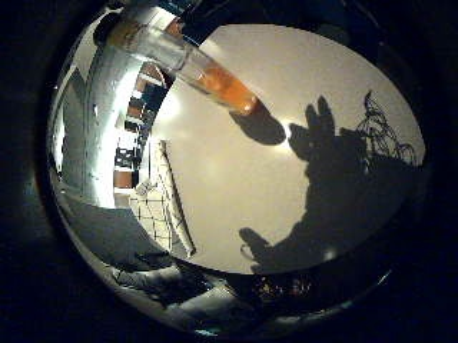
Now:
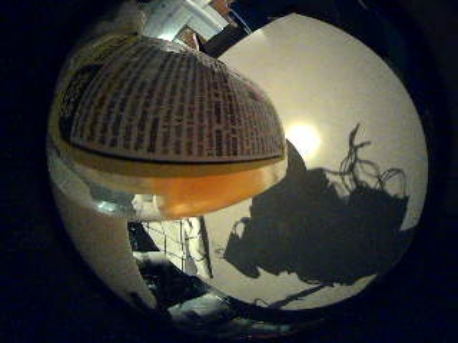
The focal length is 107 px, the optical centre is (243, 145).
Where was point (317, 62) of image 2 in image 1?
[219, 57]
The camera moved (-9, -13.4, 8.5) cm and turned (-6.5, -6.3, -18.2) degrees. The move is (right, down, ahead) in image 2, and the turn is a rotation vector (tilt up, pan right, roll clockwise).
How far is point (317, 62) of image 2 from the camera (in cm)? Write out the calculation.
Same point in image 1: (219, 57)
Lens distortion: too large to triangulate
Depth ≈ 13.6 cm
